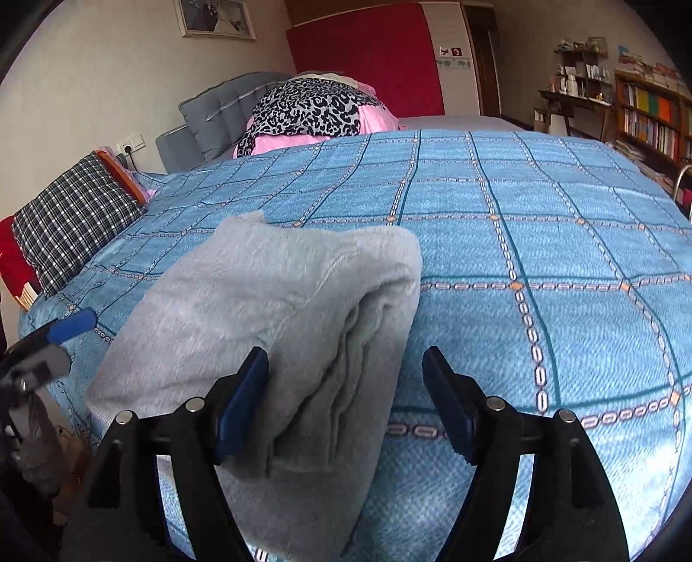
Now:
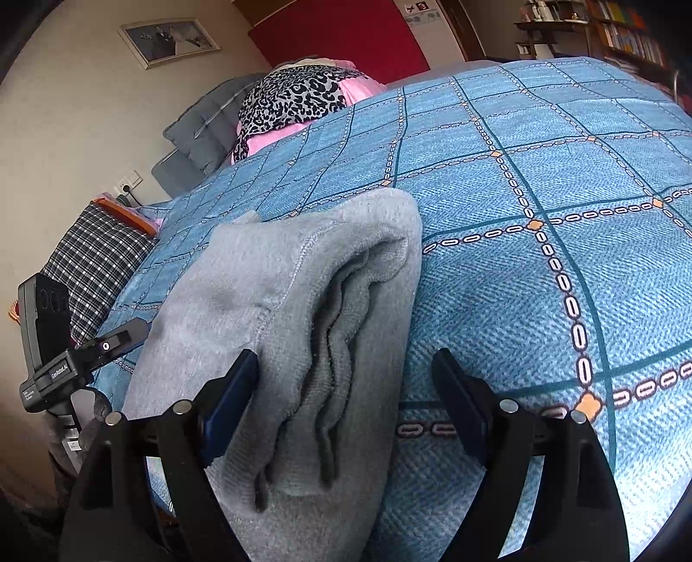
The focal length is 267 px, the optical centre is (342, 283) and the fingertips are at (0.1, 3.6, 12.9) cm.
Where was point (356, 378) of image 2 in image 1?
[363, 377]
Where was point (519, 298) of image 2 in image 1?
[496, 340]
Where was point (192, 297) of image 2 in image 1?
[201, 279]
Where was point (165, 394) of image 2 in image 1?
[154, 367]
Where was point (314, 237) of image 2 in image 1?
[343, 258]
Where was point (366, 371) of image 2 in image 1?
[371, 373]
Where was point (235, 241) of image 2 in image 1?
[249, 237]
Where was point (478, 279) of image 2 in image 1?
[464, 320]
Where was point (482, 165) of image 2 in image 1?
[480, 224]
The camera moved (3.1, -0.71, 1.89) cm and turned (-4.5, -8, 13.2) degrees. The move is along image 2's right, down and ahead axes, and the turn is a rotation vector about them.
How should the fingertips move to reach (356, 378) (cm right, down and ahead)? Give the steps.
Match in image 1: (363, 377)
Lens distortion: small
With the camera's turn undone = (363, 377) rotated by (4.5, 8, -13.2) degrees = (419, 345)
Shift in x = 419 - 356 = 63 px
Pixels from centre = 419 - 342 = 77 px
Depth = (focal length · move right - pixels from centre · move ahead) / shift = (267 · 3.1 - 77 · 1.89) / 63 = (827.7 - 145.53) / 63 = 682.17 / 63 = 10.8 cm
Right of the camera ≈ 0.6 cm
Down from the camera ≈ 4.0 cm
From the fingertips = (right, down, depth) - fingertips = (0.6, 4.0, 10.8) - (0.1, 3.6, 12.9) = (0.5, 0.4, -2.1) cm
If I closed now, would that point be between the fingertips? yes
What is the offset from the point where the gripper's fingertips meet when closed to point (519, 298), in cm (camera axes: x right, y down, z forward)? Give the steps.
Match in image 1: (496, 340)
Lens distortion: noticeable, but triangulation still works here
With the camera's turn undone = (496, 340) rotated by (4.5, 8, -13.2) degrees = (556, 279)
Shift in x = 556 - 519 = 37 px
Pixels from centre = 556 - 342 = 214 px
Depth = (focal length · move right - pixels from centre · move ahead) / shift = (267 · 3.1 - 214 · 1.89) / 37 = (827.7 - 404.46) / 37 = 423.24 / 37 = 11.4 cm
Right of the camera ≈ 8.9 cm
Down from the camera ≈ 0.8 cm
From the fingertips = (right, down, depth) - fingertips = (8.9, 0.8, 11.4) - (0.1, 3.6, 12.9) = (8.8, -2.8, -1.5) cm
If I closed now, would that point be between the fingertips? no
